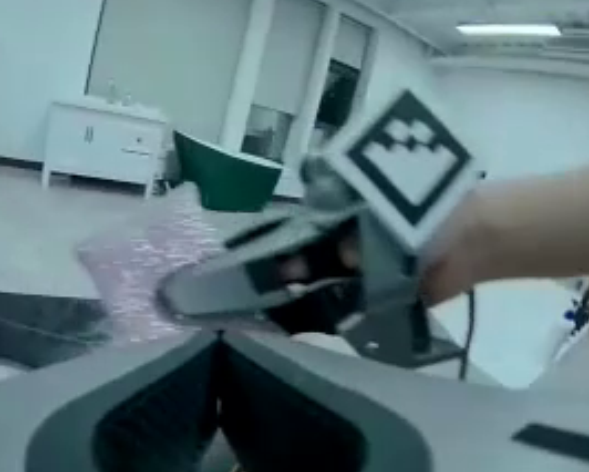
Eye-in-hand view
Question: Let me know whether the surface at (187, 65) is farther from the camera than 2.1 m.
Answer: yes

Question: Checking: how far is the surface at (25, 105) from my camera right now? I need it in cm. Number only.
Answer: 220.6

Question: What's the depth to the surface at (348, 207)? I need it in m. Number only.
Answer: 0.175

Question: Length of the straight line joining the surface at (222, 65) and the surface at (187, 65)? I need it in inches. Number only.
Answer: 16.3

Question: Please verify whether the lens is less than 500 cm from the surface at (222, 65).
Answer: yes

